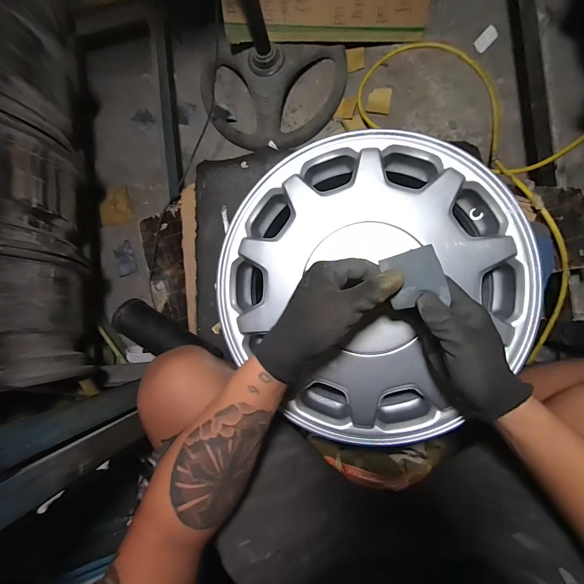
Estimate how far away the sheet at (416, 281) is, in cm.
30.1
